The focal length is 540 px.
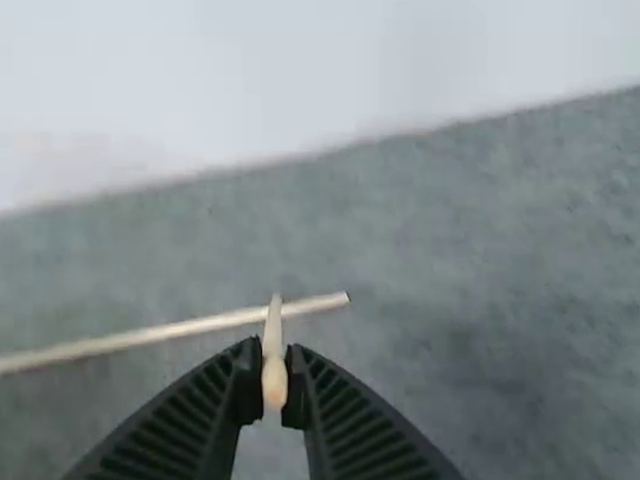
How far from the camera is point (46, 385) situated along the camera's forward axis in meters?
0.283

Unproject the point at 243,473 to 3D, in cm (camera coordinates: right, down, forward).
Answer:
(-3.4, 10.5, 24.1)

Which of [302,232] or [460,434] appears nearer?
[460,434]

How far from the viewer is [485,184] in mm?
307

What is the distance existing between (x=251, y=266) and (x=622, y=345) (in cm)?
18.3

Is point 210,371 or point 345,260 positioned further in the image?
point 345,260

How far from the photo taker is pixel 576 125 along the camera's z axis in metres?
0.325

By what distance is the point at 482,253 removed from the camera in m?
0.281

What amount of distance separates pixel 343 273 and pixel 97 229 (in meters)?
0.163

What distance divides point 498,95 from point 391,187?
99 mm

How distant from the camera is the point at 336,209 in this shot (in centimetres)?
31.1

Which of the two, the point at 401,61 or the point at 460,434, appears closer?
the point at 460,434

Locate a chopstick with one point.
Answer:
[273, 378]

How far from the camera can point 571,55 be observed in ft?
1.108

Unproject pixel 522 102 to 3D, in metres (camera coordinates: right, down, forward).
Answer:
(0.128, -0.088, 0.351)

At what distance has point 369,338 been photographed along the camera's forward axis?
26.5 centimetres

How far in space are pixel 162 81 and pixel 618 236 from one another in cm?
25.3

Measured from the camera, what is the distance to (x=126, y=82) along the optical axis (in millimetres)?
297
